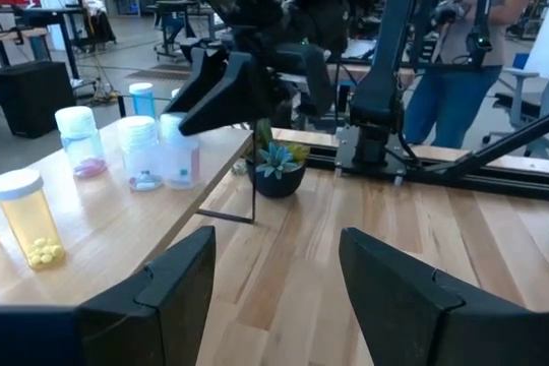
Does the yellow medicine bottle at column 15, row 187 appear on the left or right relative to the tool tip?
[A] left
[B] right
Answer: [A] left
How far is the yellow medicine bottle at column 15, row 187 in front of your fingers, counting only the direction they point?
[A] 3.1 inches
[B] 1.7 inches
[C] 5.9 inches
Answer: [A] 3.1 inches
